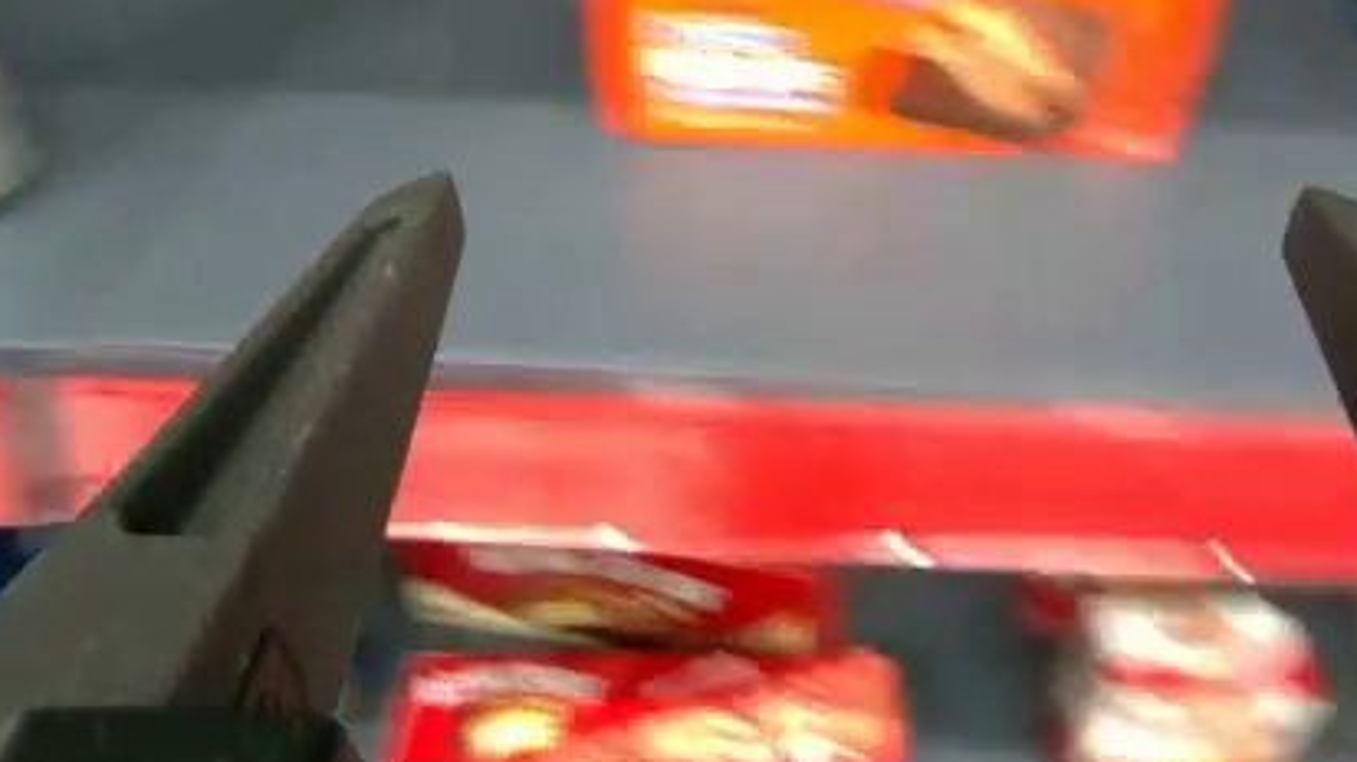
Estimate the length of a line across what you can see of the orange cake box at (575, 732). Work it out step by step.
True span ~ 23.0 cm
Edge pixels: (392, 732), (905, 732)
Span in the image = 905 - 392 = 513 px
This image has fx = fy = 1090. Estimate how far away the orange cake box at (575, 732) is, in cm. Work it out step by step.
Distance from the camera = focal length * true span / span in the image = 1090 * 23.0 / 513 = 48.9 cm
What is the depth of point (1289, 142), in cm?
36.7
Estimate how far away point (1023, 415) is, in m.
0.28
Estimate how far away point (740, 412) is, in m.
0.27
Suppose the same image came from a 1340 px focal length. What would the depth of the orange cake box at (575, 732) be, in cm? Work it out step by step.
Distance from the camera = focal length * true span / span in the image = 1340 * 23.0 / 513 = 60.1 cm
